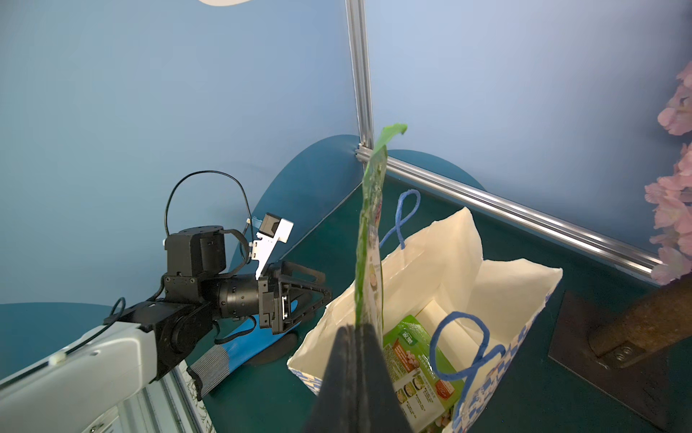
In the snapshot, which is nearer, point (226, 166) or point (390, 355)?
point (390, 355)

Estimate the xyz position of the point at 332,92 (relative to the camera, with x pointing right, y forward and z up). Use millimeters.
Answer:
(-35, 641, 274)

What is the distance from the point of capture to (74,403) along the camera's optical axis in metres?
0.20

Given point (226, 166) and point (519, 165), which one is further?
point (519, 165)

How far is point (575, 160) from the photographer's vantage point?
0.46 m

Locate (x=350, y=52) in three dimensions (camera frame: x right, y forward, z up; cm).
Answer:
(1.0, 63.4, 36.8)

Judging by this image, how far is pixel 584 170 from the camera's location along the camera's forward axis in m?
0.46

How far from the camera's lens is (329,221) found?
74.0 centimetres

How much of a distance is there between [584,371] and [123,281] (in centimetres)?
82.1

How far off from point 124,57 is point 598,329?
2.837 ft

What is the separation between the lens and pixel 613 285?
19.63 inches

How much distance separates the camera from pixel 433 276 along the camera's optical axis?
39.2cm

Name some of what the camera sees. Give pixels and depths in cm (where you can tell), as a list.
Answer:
- thin blue cord handle (433, 350)
- blue-and-white checked paper bag (460, 261): 33.8 cm
- flat shiny green condiment packet (371, 224): 11.4 cm

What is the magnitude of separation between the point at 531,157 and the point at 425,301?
1.205 ft

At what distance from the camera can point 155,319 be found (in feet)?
0.84

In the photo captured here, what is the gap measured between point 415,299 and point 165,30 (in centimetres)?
55.6

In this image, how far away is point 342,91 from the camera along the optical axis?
2.185ft

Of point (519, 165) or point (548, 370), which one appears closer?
point (548, 370)
